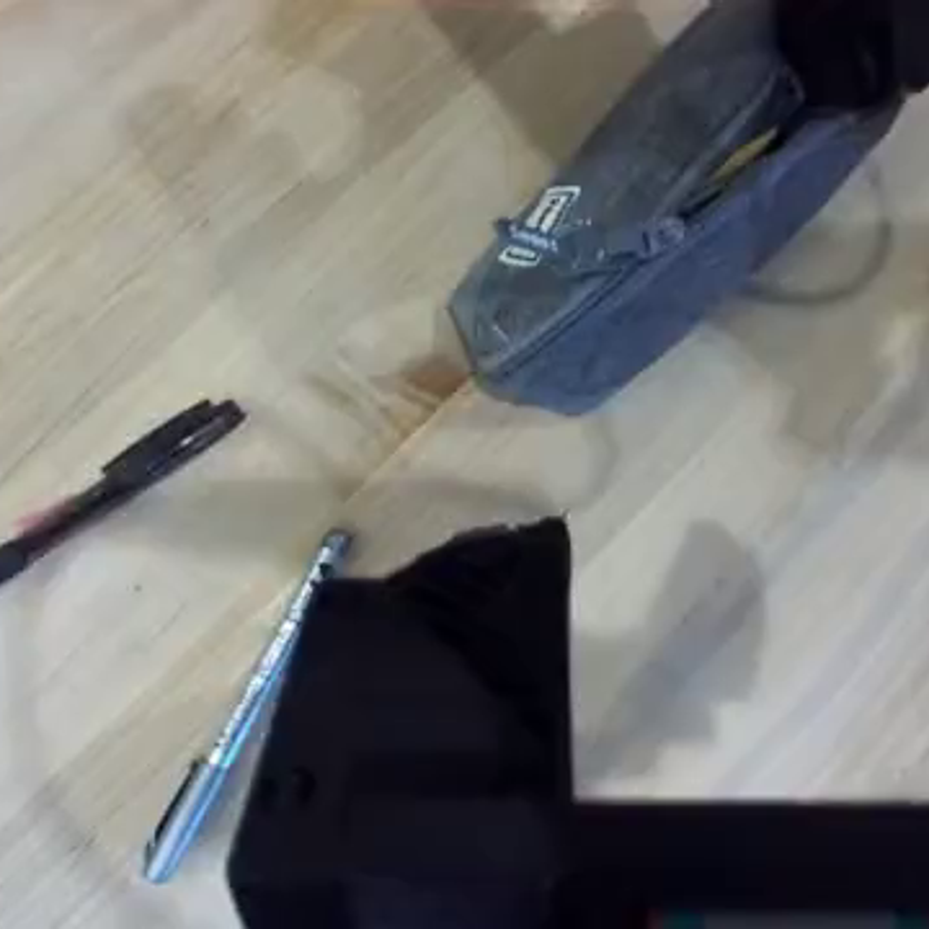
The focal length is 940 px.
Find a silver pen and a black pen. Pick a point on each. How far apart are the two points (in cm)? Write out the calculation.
Silver pen: pixel (205, 778), depth ≈ 34.9 cm
Black pen: pixel (205, 424), depth ≈ 36.0 cm
Gap across the image ≈ 13.2 cm
Depth gap = 36.0 − 34.9 = 1.1 cm
Straight-line distance = √(gap across the image² + depth gap²) = √(13.2² + 1.1²) = 13.2 cm
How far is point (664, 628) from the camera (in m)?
0.40
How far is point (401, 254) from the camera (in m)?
0.39
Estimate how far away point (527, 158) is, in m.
0.41
